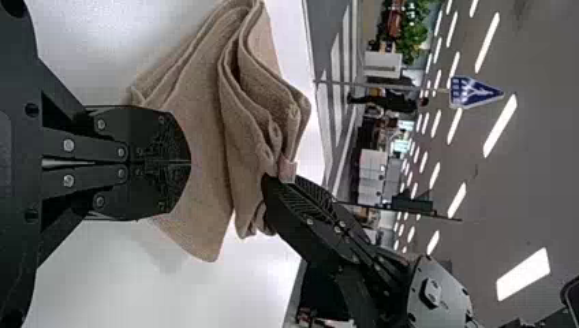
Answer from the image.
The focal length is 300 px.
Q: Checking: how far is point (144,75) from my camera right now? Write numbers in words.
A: twenty-one centimetres
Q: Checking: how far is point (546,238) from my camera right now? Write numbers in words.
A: three hundred seven centimetres
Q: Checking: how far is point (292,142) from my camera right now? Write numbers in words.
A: twenty-three centimetres
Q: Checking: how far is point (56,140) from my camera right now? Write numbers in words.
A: ten centimetres
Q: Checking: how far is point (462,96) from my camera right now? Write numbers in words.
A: two hundred ninety-one centimetres
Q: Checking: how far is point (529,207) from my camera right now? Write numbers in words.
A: three hundred forty-seven centimetres
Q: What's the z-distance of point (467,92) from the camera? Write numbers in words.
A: two hundred ninety-two centimetres
